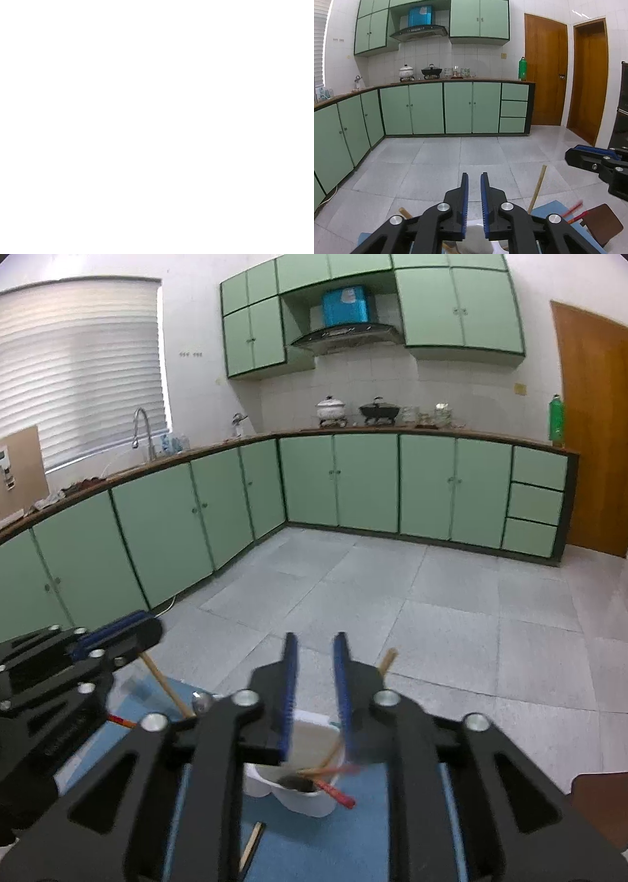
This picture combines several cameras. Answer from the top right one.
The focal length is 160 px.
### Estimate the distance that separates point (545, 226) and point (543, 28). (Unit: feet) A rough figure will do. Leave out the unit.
9

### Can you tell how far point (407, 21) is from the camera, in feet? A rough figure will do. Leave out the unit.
6

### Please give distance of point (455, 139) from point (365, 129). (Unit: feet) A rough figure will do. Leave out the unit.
4

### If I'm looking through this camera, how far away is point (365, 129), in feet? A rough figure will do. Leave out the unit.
5

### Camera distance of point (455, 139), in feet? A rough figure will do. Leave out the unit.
7

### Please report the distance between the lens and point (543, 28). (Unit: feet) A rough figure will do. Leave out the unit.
7

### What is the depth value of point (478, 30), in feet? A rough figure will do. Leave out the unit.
6

